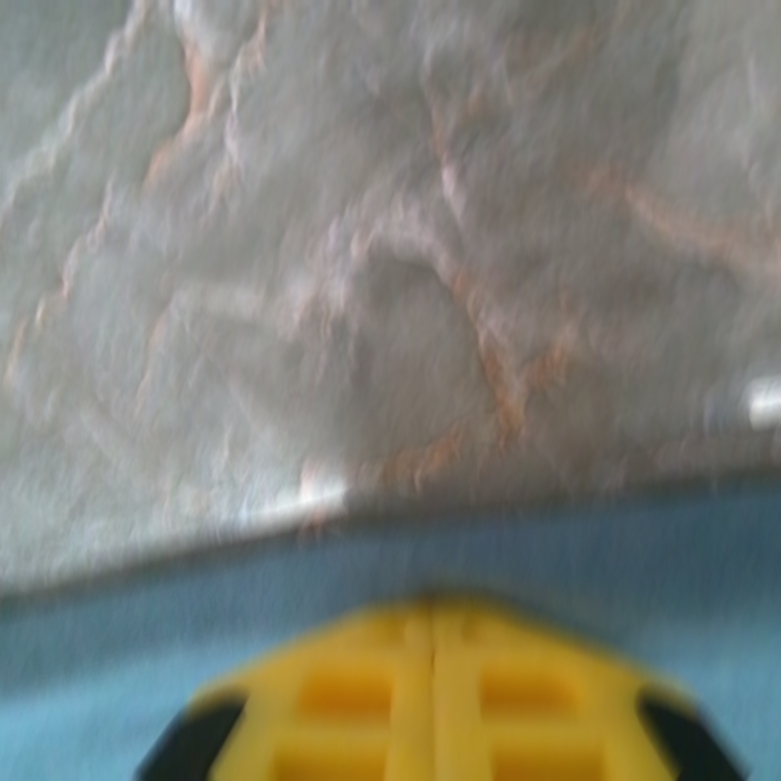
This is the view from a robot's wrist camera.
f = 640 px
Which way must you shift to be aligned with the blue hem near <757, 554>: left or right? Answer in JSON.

{"answer": "right"}

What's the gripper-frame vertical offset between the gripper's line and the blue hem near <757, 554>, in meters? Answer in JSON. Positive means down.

{"down_m": -0.022}

